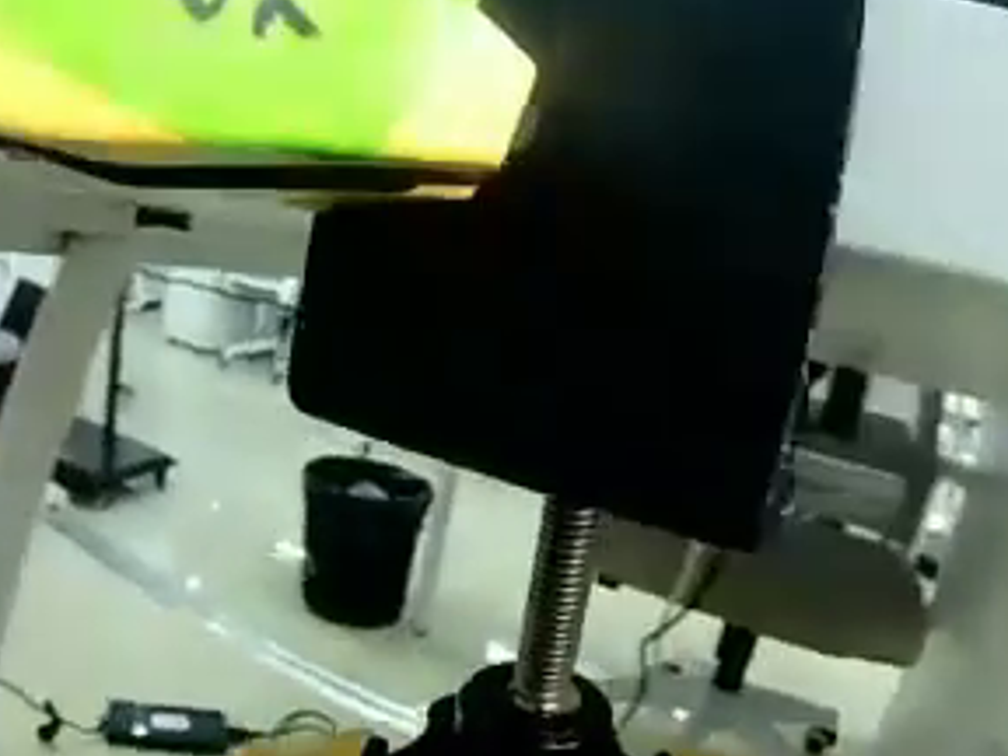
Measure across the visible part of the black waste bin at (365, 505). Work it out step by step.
Real size ≈ 21.2 cm
Edges: (307, 532), (413, 553)
Apparent size = sqrt((413 - 307)^2 + (553 - 532)^2) = 108 px
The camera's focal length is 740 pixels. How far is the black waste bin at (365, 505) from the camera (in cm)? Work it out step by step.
Distance = focal length * real size / apparent size = 740 * 21.2 / 108 = 145.3 cm
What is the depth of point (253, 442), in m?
2.413
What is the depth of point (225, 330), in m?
3.621
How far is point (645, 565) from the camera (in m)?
0.920
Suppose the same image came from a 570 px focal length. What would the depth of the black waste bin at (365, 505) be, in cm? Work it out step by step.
Distance = focal length * real size / apparent size = 570 * 21.2 / 108 = 111.9 cm
